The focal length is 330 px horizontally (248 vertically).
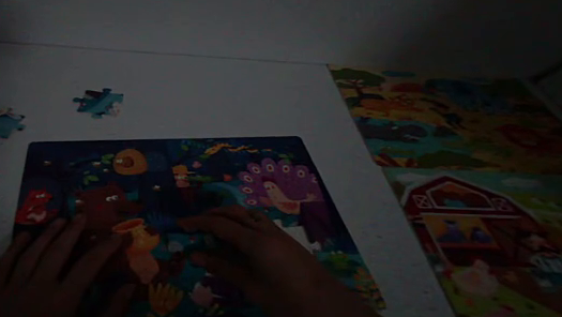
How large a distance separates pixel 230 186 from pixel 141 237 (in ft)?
0.37

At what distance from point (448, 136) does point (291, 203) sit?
0.888 ft

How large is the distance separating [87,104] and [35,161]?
11.4 centimetres

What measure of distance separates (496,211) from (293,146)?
0.750 feet

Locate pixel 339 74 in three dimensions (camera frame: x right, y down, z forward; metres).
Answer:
(0.081, -0.169, 0.551)

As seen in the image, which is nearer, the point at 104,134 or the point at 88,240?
the point at 88,240

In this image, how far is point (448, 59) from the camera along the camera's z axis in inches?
24.82

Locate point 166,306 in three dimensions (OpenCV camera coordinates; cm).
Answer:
(-9.0, 15.6, 26.0)

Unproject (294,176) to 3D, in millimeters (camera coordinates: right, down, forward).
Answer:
(10, 26, 389)

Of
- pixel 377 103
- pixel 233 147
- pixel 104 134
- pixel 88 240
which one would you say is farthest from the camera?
pixel 377 103

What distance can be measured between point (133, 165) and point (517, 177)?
0.46m

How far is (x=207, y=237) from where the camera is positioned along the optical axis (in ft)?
0.96

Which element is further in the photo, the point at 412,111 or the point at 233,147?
the point at 412,111

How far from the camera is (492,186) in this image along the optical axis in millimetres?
490

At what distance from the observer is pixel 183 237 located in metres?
0.29

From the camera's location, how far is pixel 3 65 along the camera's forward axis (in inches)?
13.43

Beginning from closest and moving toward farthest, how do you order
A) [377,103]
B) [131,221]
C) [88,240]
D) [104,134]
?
[88,240] < [131,221] < [104,134] < [377,103]

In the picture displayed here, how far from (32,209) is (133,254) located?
109mm

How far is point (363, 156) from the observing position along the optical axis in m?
0.45

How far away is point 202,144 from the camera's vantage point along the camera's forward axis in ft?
1.22

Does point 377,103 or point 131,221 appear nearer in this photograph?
point 131,221

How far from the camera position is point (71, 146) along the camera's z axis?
30.7cm

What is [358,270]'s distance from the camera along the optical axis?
0.35 m
